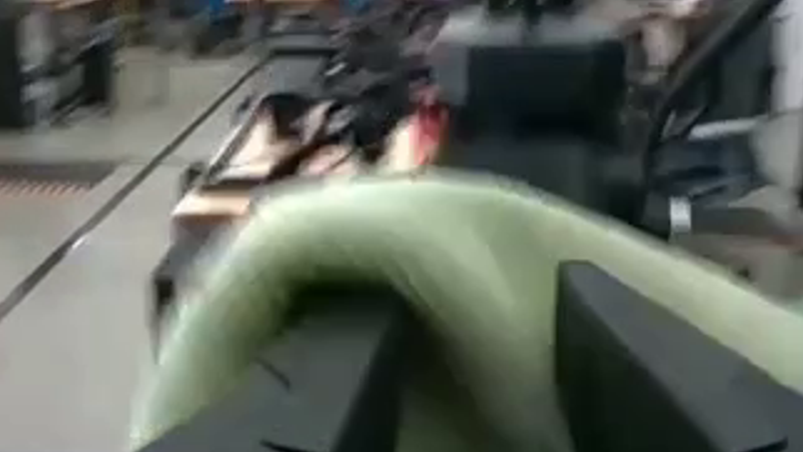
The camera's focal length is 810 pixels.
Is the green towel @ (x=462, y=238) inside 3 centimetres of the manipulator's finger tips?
Yes

